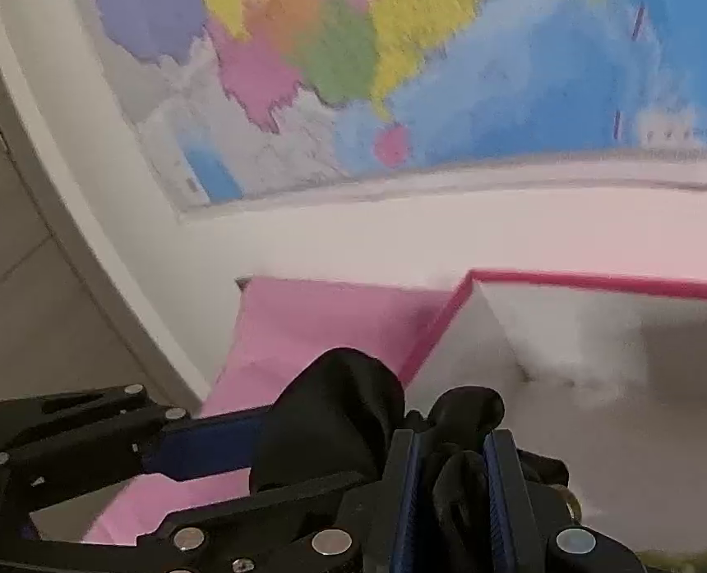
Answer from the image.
Q1. At what distance from the camera does the spot at (162, 191) appear? (in meters) Leave out the unit.
A1. 0.73

Q2. Say which is more distant from the camera: the spot at (516, 14) or the spot at (493, 170).
A2. spot at (493, 170)

Q3. Which sits in front relative to the camera, the spot at (593, 354) or the spot at (339, 344)?
A3. spot at (593, 354)

Q4. The spot at (579, 396) is further than the spot at (286, 524) by how much? (in meters) Leave out the unit.
A4. 0.18

